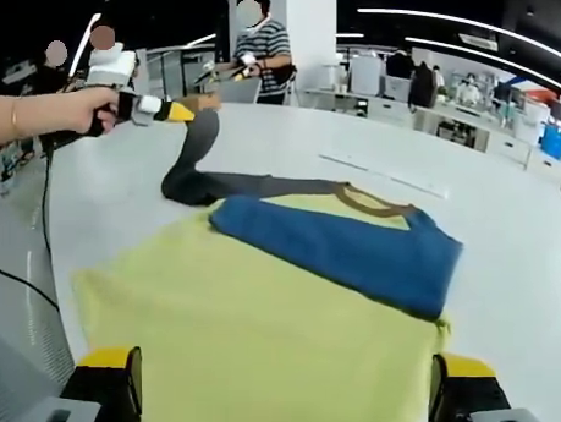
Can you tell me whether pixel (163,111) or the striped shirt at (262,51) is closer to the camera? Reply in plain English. That's pixel (163,111).
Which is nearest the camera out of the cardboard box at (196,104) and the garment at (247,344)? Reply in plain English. I'd say the garment.
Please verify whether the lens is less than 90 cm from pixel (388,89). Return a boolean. False
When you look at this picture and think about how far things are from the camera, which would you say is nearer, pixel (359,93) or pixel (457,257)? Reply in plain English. I'd say pixel (457,257).
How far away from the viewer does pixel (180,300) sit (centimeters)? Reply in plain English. 23.5 cm or so.
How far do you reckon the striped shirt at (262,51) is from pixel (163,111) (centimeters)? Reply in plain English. It comes to 147.2 cm.
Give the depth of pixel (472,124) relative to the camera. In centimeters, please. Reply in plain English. Pixel (472,124) sits about 170.3 cm away.
